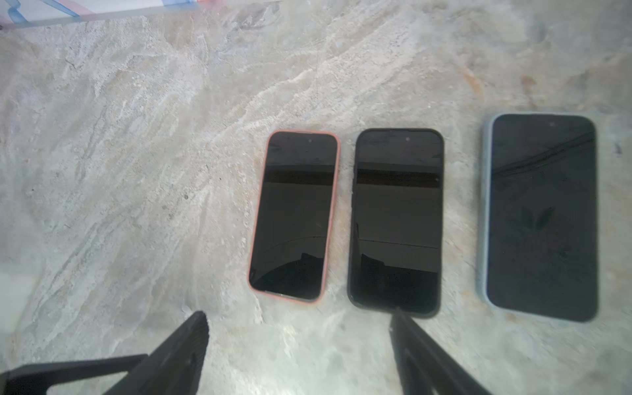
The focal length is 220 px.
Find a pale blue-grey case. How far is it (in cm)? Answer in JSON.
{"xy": [485, 205], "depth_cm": 17.8}
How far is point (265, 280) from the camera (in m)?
0.207
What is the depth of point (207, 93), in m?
0.261
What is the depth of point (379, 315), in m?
0.193
